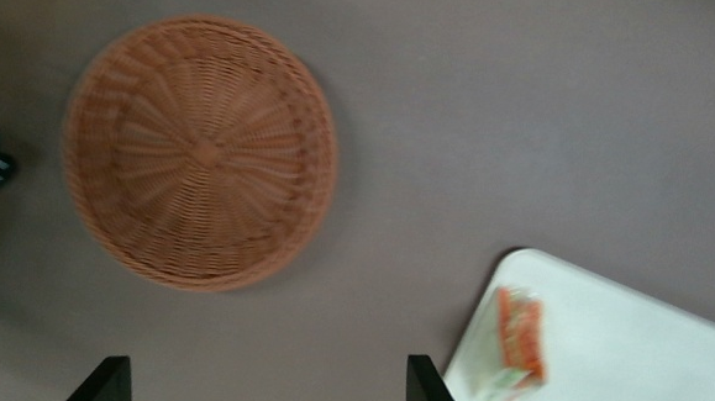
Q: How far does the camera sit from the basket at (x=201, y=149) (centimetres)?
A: Roughly 54.0 centimetres
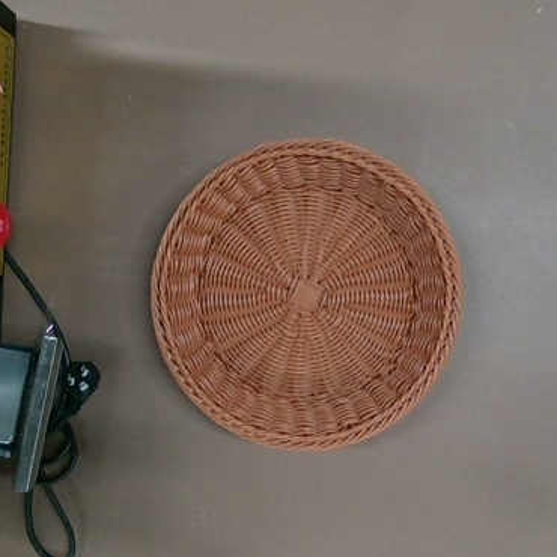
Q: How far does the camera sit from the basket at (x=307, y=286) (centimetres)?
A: Roughly 58.3 centimetres
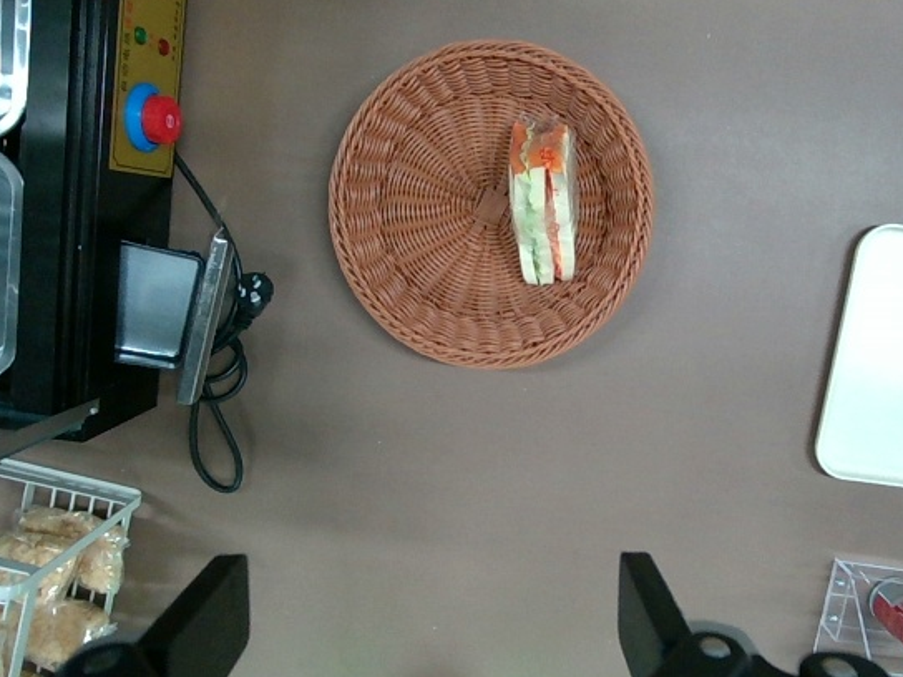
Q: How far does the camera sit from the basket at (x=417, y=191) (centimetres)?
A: Roughly 61.2 centimetres
